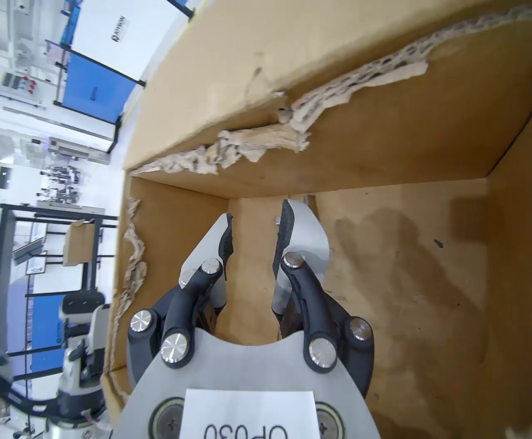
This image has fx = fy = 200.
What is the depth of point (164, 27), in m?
2.35
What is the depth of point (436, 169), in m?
0.13
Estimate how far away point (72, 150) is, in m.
3.63
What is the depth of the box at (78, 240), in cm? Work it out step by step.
Actual size ≈ 22.5 cm
Endpoints: (76, 265), (81, 220)
Size in pixels = √((81 - 76)² + (265 - 220)²) = 45 px
Distance = focal length · actual size / size in pixels = 200 · 22.5 / 45 = 100.0 cm
